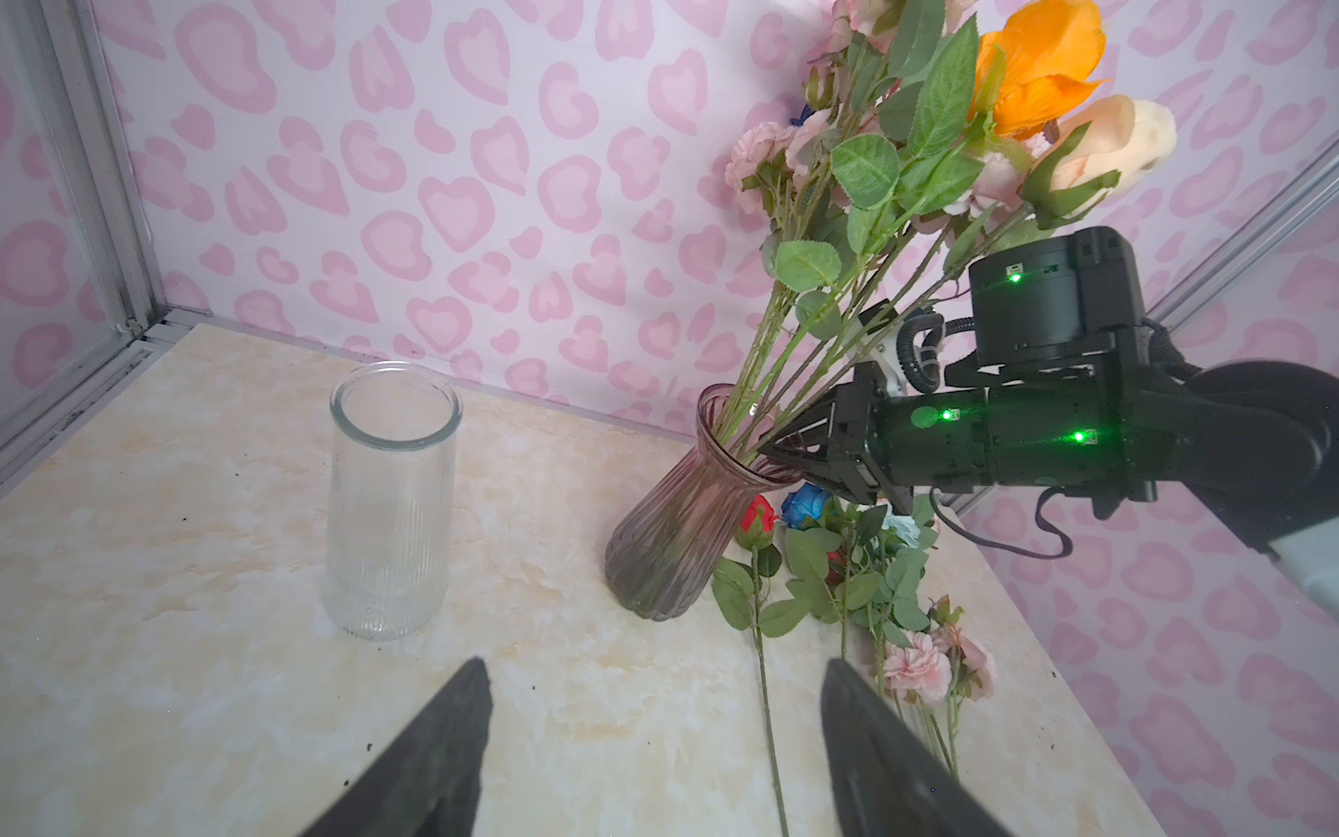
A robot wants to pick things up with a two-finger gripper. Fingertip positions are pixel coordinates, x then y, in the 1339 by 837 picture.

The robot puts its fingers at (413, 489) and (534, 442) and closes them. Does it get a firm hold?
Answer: No

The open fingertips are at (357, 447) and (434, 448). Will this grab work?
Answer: No

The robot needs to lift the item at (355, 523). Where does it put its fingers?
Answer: [[307, 445], [474, 450]]

